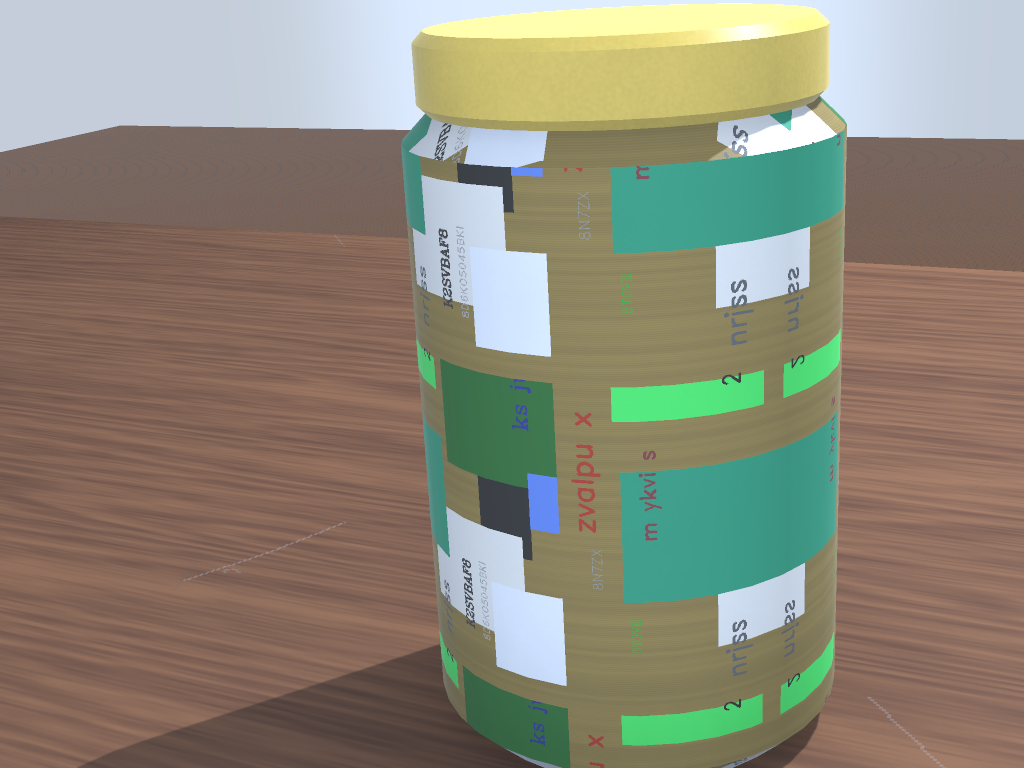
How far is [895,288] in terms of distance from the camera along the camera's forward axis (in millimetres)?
588

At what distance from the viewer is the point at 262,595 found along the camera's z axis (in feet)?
1.14

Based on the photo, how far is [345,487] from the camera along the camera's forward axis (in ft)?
1.35

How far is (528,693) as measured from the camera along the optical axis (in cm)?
25.8

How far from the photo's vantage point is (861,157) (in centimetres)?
451.4

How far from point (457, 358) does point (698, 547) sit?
0.177 feet

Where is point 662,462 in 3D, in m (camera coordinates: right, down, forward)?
(0.026, 0.013, 0.236)

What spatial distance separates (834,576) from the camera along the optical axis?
0.27 metres

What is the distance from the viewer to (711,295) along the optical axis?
0.23 m

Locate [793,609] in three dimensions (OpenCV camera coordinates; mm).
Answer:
(52, 42, 256)

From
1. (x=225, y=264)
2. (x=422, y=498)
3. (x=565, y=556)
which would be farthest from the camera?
(x=225, y=264)

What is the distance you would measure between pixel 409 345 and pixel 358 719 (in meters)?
0.27

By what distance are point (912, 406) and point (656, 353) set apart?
246 millimetres

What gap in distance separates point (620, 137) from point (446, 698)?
5.27 inches

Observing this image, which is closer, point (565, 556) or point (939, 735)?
point (565, 556)

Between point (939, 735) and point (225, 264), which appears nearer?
point (939, 735)

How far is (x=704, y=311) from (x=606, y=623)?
6.0 cm

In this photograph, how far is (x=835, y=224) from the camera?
24.4 centimetres

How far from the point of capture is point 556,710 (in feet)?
0.84

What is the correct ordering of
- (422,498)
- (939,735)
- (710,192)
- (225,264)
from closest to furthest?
(710,192) → (939,735) → (422,498) → (225,264)

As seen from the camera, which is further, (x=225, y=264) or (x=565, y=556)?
(x=225, y=264)

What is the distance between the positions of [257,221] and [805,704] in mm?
3900

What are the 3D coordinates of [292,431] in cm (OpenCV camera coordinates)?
(-7.3, 1.6, 46.0)
